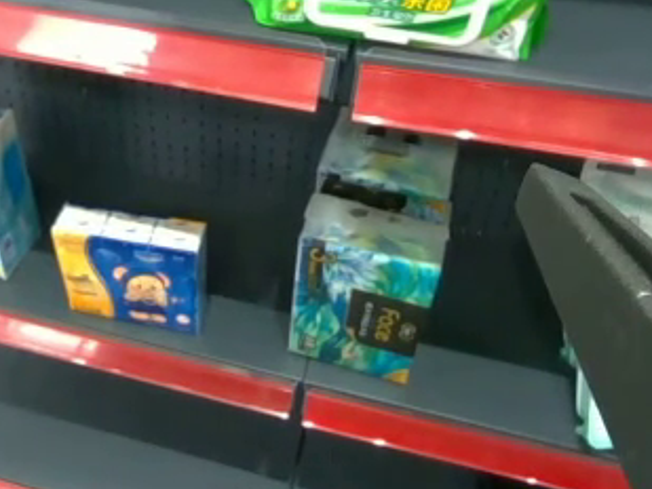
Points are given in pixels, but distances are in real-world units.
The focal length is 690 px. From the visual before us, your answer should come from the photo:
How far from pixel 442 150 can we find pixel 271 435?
54.0 centimetres

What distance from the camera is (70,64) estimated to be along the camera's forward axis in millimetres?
492

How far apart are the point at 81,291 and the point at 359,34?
42.9 centimetres

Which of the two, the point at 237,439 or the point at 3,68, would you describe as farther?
the point at 237,439

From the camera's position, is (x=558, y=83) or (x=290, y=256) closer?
(x=558, y=83)

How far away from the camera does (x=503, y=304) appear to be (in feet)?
2.826

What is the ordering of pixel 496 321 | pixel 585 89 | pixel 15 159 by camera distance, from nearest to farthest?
pixel 585 89 < pixel 15 159 < pixel 496 321

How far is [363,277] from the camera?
66.2 cm

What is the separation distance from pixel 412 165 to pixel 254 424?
536 mm

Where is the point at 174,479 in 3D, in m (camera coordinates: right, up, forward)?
(-0.219, -0.340, 0.992)

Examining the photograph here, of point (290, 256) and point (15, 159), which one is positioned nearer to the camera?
point (15, 159)

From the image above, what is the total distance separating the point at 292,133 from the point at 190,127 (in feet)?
0.433

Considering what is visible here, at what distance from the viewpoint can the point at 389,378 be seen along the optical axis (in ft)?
2.491

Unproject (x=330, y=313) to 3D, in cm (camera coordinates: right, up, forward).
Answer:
(0.3, -6.8, 70.6)

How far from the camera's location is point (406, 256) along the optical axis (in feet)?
2.100

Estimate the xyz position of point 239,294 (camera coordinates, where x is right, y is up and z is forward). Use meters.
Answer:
(-0.103, -0.059, 0.820)

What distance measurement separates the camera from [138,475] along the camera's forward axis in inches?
38.65

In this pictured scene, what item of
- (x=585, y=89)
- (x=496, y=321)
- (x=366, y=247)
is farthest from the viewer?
(x=496, y=321)

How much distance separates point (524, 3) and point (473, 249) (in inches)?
18.95

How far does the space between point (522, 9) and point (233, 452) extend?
0.782m

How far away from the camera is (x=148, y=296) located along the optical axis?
720 millimetres

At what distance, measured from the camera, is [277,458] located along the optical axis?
1.041 m

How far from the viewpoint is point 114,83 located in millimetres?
849
